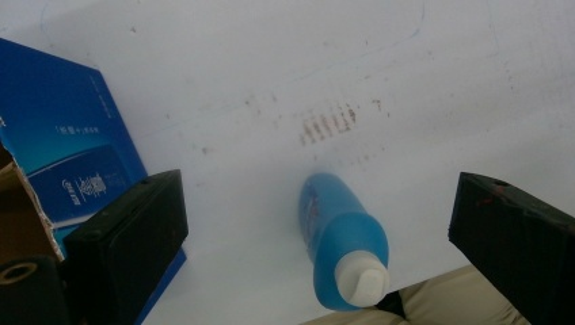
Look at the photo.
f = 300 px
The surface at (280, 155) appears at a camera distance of 0.354 meters.
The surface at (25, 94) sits 0.208 meters from the camera.
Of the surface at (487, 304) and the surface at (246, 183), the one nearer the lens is the surface at (246, 183).
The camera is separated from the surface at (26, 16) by 0.315 meters.
